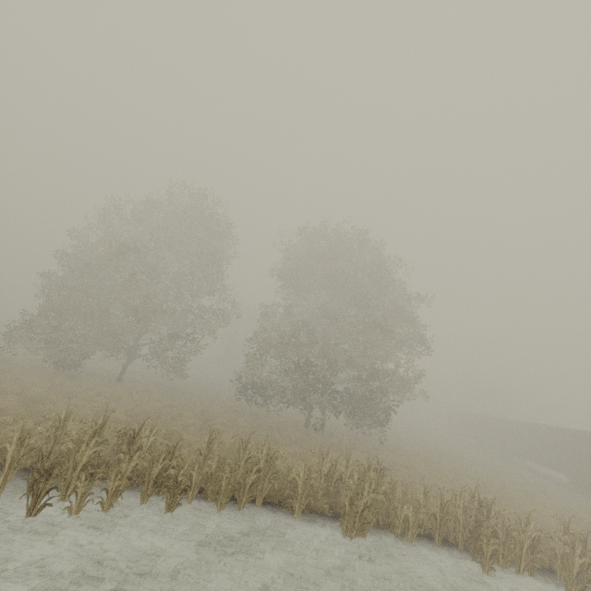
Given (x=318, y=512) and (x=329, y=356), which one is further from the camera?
(x=329, y=356)

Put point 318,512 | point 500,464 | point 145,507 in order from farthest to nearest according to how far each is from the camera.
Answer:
1. point 500,464
2. point 318,512
3. point 145,507

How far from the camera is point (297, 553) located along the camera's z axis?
7973mm

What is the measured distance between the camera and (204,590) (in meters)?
6.05

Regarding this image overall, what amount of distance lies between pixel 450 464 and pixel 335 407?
1143 cm

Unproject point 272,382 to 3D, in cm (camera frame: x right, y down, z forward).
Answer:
(-174, 671, 2272)

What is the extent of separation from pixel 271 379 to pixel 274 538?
48.4ft

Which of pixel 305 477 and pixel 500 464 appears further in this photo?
pixel 500 464

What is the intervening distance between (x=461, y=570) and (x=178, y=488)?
8.89 m

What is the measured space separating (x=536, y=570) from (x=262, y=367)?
18338 mm

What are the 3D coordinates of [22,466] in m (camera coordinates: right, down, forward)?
(-7.81, 4.90, 8.46)

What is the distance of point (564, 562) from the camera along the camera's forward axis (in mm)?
9727

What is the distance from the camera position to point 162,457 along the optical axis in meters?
8.49

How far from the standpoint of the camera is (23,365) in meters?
22.2

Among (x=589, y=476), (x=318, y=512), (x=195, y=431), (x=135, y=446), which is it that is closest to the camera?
(x=135, y=446)

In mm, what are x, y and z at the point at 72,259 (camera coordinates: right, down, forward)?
(-19315, -3079, 25594)

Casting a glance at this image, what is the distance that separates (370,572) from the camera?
7980mm

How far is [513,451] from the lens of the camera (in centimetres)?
3319

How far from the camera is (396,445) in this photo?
2755cm

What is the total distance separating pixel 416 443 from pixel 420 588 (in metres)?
28.5

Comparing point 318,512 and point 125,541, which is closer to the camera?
point 125,541
